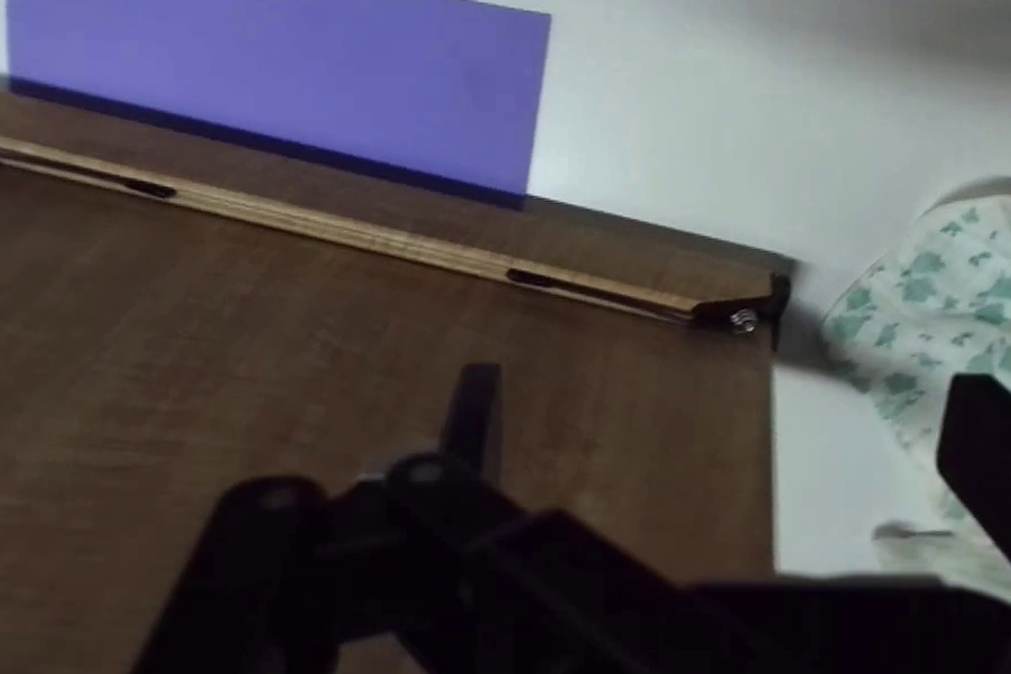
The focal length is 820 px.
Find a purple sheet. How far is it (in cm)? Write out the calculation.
Position in the image: (376, 72)
Endpoints: (6, 8), (537, 105)
Size in pixels = sqrt((537 - 6)^2 + (105 - 8)^2) = 540 px
Physical size: about 26.0 cm
Distance from the camera = focal length * physical size / size in pixels = 820 * 26.0 / 540 = 39.5 cm
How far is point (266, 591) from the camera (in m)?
0.090
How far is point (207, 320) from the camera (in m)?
0.325
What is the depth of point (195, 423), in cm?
28.7
